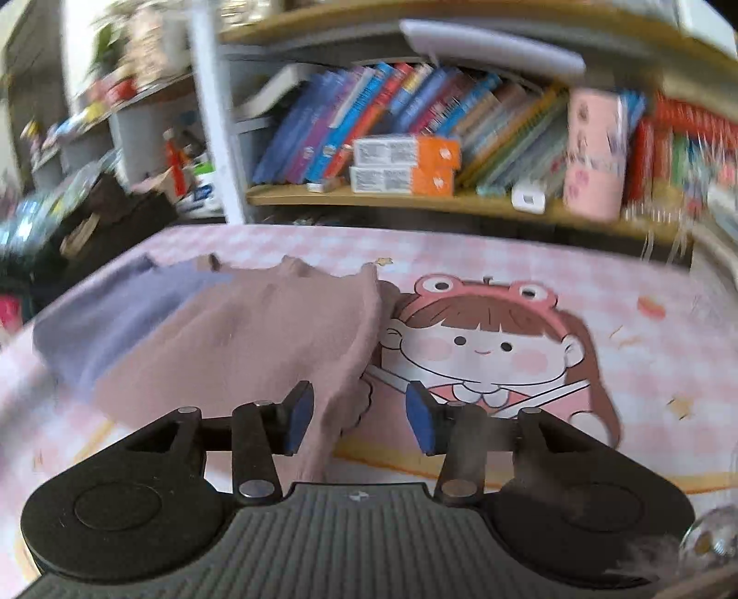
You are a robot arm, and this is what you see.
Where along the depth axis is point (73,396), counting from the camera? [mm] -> 232 mm.
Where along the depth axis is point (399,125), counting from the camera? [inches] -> 18.0 in.
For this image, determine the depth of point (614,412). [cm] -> 17.7 cm.
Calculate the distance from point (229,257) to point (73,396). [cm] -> 27.2 cm.
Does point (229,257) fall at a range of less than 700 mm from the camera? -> Yes.
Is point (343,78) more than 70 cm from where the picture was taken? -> No.
